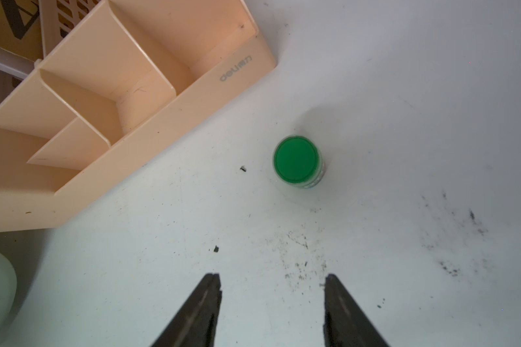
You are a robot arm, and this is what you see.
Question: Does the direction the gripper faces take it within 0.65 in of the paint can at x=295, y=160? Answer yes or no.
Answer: No

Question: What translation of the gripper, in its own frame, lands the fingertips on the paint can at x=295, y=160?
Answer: Right 0.8 in, up 0.9 in, forward 2.8 in

